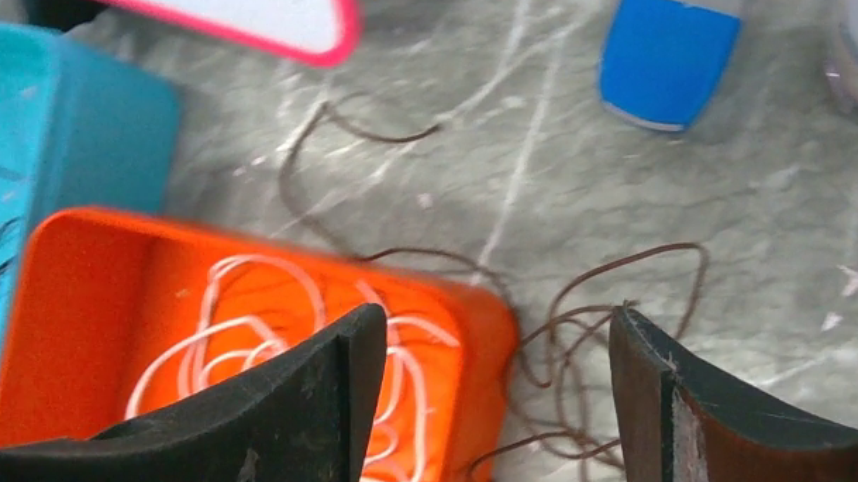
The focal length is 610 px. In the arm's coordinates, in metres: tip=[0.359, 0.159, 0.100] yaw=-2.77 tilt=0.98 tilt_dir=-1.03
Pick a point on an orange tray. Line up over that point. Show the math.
Orange tray: at (59, 320)
Spot straight below the gripper: (566, 315)
Gap right in the picture ~ -0.201 m
Gap up in the picture ~ -0.002 m
Picture right, in the arm's axes = (cos(yaw), sin(yaw)) = (cos(-2.77), sin(-2.77)) = (-0.932, -0.363)
Picture up, in the arm's axes = (-sin(yaw), cos(yaw)) = (0.363, -0.932)
Move = gap right * picture right + gap up * picture up = -0.201 * (-0.932, -0.363) + (-0.002) * (0.363, -0.932) = (0.187, 0.075) m
New position = tip + move = (0.359, 0.159) + (0.187, 0.075) = (0.546, 0.234) m
Distance to move = sqrt(0.187**2 + 0.075**2) = 0.201 m
Lined up before the move (within 0.02 m)? 0.201 >= 0.02, so no
